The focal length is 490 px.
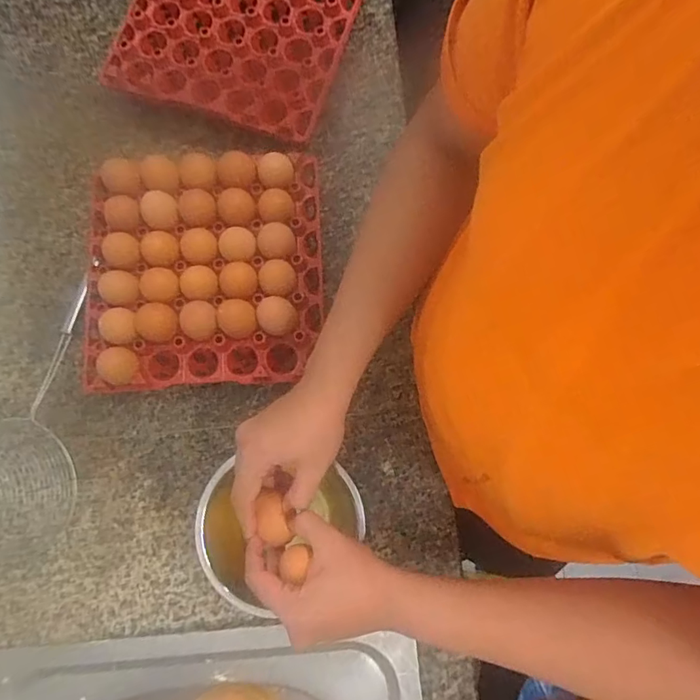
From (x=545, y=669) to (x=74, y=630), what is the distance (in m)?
0.52

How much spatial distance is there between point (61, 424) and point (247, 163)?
39.5cm

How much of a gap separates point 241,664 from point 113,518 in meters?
0.23

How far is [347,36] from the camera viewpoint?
65.2 cm

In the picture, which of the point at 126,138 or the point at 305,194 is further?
the point at 126,138

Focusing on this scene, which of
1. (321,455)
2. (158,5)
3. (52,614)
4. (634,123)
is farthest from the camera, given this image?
(158,5)

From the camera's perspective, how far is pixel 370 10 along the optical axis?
2.283 feet

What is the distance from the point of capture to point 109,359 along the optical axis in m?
0.56

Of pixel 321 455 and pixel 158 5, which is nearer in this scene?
pixel 321 455

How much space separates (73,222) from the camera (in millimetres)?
660

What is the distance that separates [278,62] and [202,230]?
253 millimetres

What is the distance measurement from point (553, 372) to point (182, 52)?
0.63 m

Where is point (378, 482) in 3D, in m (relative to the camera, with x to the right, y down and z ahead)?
(0.034, 0.161, 0.584)

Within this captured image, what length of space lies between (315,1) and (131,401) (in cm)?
57.2

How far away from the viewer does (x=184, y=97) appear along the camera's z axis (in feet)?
2.08

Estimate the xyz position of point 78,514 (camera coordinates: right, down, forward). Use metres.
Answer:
(-0.328, 0.199, 0.587)

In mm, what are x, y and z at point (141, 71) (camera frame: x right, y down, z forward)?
(-270, -359, 637)

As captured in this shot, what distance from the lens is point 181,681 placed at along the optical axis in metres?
0.56

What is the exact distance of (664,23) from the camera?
0.18 metres

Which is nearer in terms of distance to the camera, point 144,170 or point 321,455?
point 321,455

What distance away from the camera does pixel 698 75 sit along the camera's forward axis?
0.553 ft

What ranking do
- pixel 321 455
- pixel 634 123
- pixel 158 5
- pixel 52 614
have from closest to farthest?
pixel 634 123 → pixel 321 455 → pixel 52 614 → pixel 158 5

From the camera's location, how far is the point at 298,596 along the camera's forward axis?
398 mm
